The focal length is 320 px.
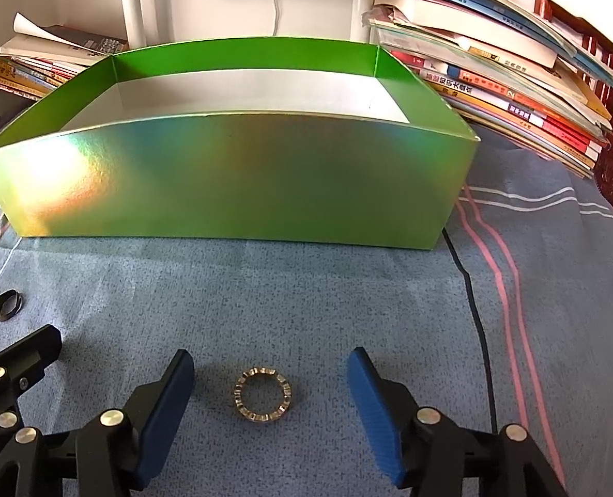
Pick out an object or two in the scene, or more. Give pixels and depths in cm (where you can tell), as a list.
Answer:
- shiny green open box (224, 176): 13.5 cm
- dark ring (7, 304)
- thin black cable (480, 332)

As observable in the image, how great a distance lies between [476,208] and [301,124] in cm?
15.7

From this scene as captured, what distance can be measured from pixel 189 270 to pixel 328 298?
70 millimetres

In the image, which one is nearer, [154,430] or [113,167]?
[154,430]

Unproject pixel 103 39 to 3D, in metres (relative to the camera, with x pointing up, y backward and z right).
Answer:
(0.375, -0.377, -0.331)

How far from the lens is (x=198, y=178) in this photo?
0.135 metres

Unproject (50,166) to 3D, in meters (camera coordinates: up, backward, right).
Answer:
(0.045, -0.119, -0.127)

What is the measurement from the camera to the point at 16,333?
0.367ft

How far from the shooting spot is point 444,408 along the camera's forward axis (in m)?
0.113

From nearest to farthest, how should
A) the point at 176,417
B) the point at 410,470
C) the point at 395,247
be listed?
the point at 410,470
the point at 176,417
the point at 395,247

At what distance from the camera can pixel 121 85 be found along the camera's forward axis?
0.266m

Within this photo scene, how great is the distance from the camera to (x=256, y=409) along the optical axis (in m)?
0.109

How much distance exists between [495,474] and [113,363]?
5.71 inches

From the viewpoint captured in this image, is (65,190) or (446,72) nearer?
(65,190)

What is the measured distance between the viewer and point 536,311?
0.148 metres

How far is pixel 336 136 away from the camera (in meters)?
0.122

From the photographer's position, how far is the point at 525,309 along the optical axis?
0.148m

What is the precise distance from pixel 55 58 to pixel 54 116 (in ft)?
0.858
